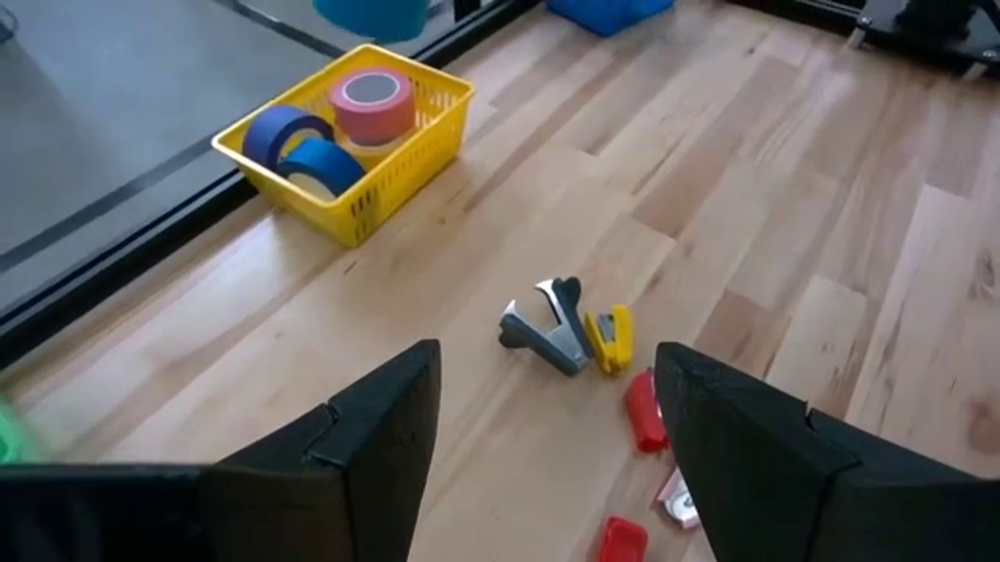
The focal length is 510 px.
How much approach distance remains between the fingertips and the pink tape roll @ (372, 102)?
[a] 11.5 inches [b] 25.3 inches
a
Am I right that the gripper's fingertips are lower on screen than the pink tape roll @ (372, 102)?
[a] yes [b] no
a
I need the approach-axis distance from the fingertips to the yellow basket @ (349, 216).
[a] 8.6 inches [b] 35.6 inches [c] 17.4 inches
a
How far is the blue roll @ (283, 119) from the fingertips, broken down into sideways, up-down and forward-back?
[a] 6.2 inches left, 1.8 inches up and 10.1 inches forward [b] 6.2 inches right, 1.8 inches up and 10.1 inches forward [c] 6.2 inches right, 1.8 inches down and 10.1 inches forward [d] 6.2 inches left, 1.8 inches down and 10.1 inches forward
a
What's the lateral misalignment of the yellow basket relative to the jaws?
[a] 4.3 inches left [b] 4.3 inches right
a
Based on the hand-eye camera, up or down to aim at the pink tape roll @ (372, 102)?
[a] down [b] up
b
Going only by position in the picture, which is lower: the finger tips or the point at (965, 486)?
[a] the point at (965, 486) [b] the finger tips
a
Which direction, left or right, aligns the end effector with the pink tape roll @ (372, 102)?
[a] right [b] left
b
